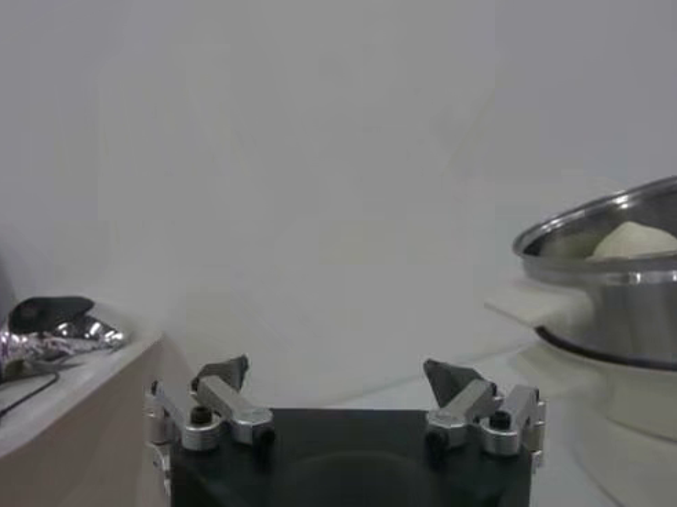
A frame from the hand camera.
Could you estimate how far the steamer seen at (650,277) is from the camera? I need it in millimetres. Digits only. 280
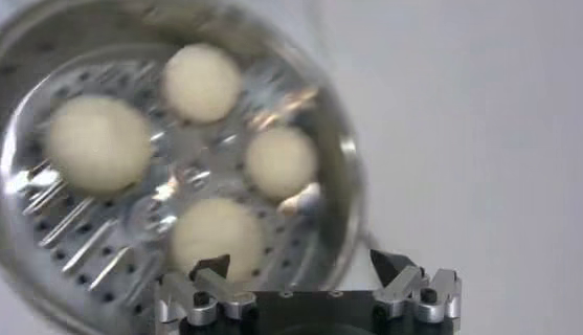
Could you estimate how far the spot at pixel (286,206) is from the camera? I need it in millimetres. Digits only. 351
